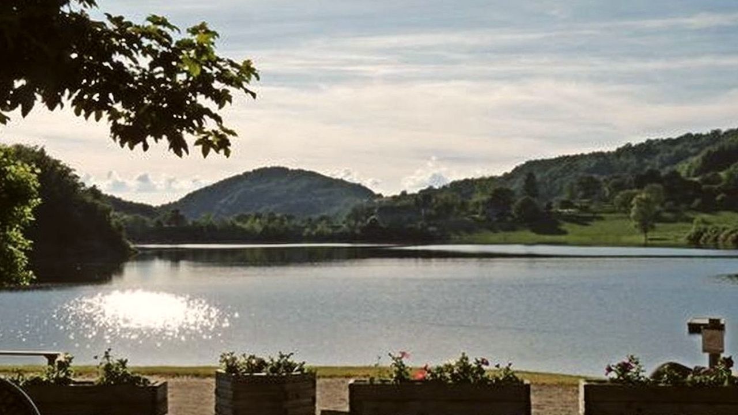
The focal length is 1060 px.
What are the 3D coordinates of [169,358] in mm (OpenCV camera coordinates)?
(-9921, 7488, 52656)

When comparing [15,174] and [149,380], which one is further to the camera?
[15,174]

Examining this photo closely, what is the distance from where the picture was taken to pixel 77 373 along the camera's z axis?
28.9 m

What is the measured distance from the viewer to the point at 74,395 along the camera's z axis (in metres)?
17.1

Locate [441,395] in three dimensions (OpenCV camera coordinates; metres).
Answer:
(1.16, 2.98, 16.86)

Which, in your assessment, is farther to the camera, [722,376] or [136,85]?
[722,376]

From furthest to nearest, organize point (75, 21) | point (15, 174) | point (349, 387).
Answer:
point (15, 174) > point (349, 387) > point (75, 21)

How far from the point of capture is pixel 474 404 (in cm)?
1684

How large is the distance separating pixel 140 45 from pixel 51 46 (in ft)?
4.51

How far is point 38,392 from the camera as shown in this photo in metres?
17.0

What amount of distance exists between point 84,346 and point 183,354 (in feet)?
26.6

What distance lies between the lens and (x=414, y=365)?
44375 millimetres

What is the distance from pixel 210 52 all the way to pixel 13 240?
30.1 meters

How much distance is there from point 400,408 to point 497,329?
49.0m

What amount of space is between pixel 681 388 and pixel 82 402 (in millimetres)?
9585

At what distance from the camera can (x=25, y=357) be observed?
52.1m

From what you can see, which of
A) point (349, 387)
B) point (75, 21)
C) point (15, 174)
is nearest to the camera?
point (75, 21)

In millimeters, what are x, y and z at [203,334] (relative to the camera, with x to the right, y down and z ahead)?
(-10292, 7921, 66062)

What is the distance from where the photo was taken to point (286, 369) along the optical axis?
17438 millimetres

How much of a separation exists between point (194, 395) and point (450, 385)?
27.8ft

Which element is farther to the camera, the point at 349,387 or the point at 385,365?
the point at 385,365

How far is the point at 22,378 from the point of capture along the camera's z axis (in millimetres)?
17359

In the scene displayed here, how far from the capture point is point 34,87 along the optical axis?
941 centimetres
